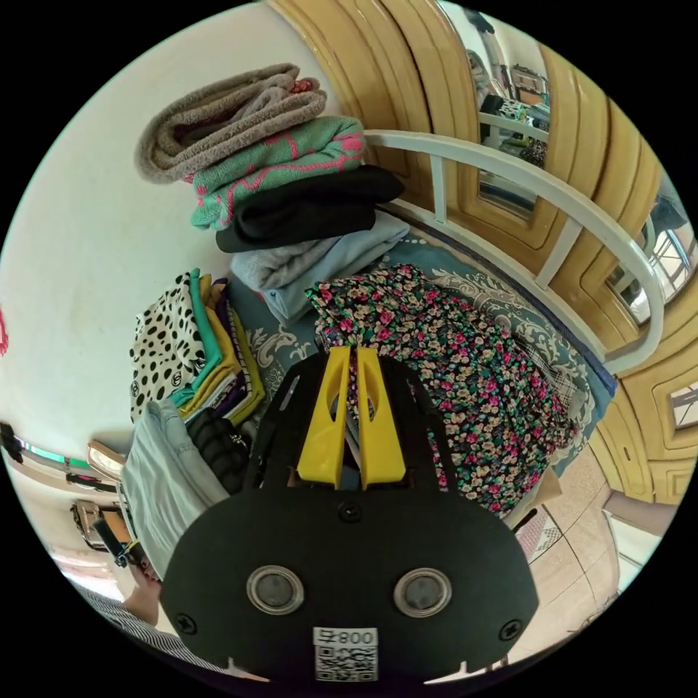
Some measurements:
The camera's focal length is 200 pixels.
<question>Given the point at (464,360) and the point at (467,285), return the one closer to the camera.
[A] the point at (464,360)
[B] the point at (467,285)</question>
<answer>A</answer>
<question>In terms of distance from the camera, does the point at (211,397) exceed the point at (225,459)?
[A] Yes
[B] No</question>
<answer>A</answer>
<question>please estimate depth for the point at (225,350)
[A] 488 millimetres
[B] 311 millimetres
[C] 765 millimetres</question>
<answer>B</answer>
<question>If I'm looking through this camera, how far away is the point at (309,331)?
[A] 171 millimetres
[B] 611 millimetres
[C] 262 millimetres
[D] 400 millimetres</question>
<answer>D</answer>
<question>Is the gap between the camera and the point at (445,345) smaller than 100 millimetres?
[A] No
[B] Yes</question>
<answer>A</answer>
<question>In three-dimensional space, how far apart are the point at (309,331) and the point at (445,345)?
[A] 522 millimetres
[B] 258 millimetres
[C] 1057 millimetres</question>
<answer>B</answer>
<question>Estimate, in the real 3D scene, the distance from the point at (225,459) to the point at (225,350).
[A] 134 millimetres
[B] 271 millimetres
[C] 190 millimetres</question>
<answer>C</answer>
